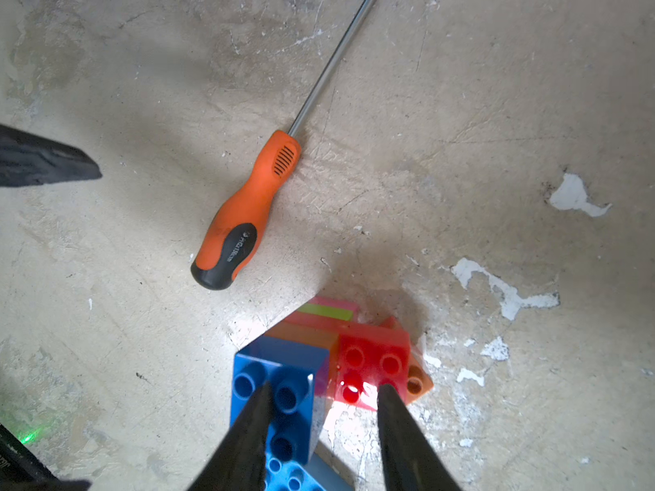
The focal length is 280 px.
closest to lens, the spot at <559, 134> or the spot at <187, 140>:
spot at <559, 134>
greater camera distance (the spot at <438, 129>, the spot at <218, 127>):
spot at <218, 127>
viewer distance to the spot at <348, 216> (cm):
19.1
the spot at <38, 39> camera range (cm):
23.9
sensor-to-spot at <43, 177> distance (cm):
9.1
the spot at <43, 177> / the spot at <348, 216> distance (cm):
14.9
